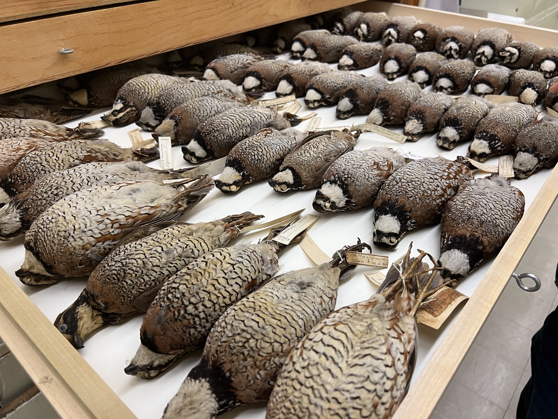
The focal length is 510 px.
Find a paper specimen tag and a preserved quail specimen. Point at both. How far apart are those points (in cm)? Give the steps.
Paper specimen tag: pixel (380, 132), depth ≈ 63.4 cm
Preserved quail specimen: pixel (143, 271), depth ≈ 41.8 cm
Offset in the image plane ≈ 28.0 cm
Depth offset = 63.4 - 41.8 = 21.6 cm
Straight-line distance = sqrt(offset in the image plane^2 + depth offset^2) = sqrt(28.0^2 + 21.6^2) = 35.4 cm
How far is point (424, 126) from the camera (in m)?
0.628
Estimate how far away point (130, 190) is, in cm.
47.4
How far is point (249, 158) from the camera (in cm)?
55.7
